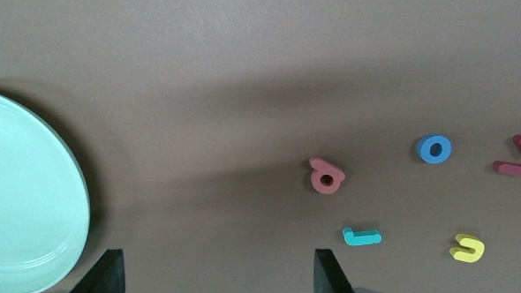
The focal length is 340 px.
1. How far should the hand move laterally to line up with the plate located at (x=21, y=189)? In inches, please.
Left by 7.3in.
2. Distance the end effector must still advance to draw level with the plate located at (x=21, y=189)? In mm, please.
137mm.
